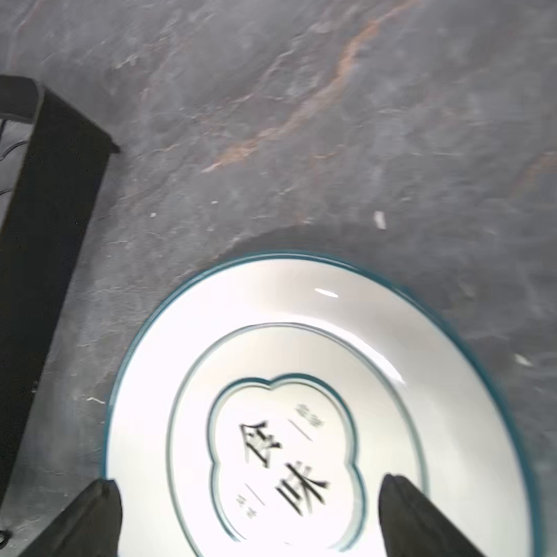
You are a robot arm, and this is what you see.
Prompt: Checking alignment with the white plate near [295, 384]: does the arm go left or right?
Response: Right, I think.

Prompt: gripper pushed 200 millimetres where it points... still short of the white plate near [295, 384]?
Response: Nope

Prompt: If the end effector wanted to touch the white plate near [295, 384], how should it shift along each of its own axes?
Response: You'd move 26 millimetres to the right, 29 millimetres down and 77 millimetres forward.

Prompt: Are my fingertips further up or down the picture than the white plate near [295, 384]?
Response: In the picture, the fingertips appear further down.

